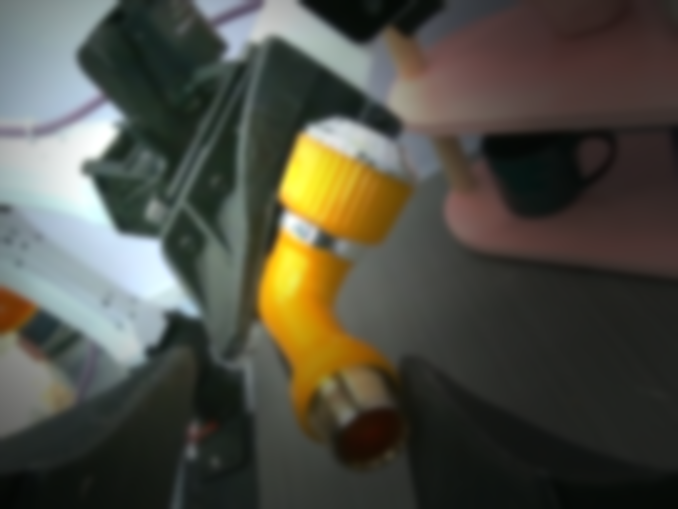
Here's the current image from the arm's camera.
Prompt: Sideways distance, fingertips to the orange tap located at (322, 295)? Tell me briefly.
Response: 0.008m right.

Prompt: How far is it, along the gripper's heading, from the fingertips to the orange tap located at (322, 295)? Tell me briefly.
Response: About 0.016m.

